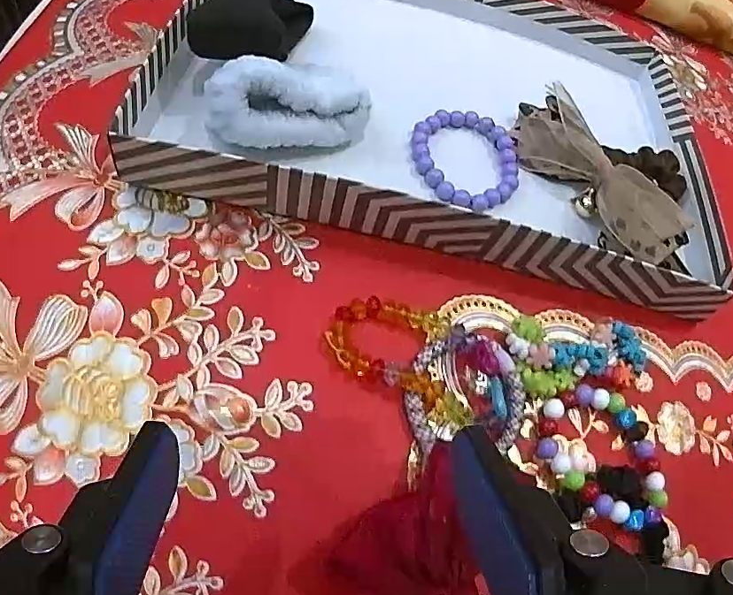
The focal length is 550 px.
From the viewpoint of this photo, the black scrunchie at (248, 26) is 241 millimeters away.
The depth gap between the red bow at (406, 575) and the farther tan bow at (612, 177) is 90 millimeters.
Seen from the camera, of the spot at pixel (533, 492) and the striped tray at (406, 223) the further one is the striped tray at (406, 223).
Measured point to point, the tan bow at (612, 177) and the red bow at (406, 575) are 218 millimeters apart.
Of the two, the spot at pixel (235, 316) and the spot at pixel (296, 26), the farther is the spot at pixel (296, 26).
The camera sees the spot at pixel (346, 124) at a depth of 268 millimeters.
